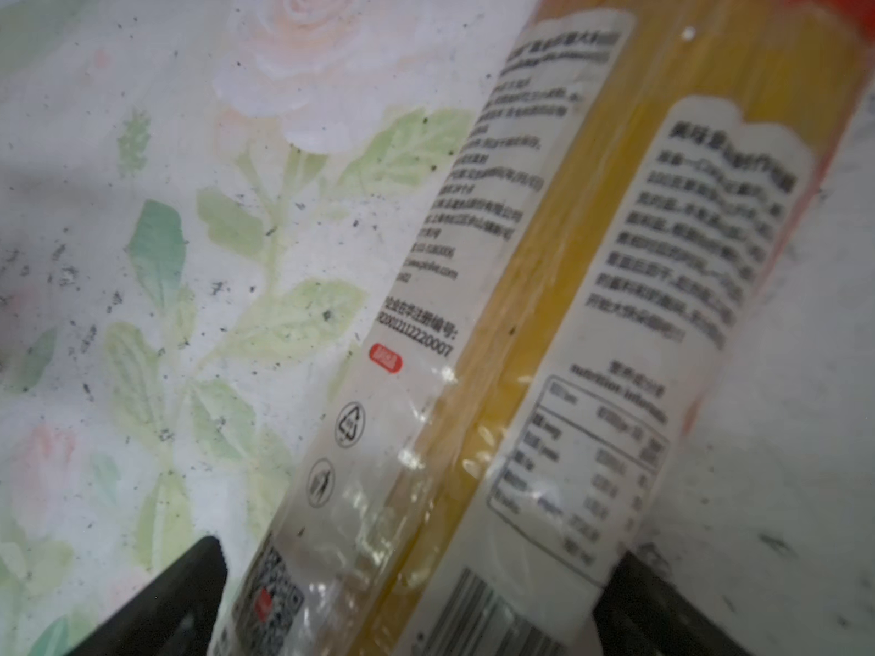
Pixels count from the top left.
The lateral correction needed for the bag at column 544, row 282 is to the right.
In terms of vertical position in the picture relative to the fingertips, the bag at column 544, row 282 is further up.
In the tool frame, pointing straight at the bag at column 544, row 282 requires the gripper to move up.
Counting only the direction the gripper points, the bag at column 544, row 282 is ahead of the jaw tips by 20mm.
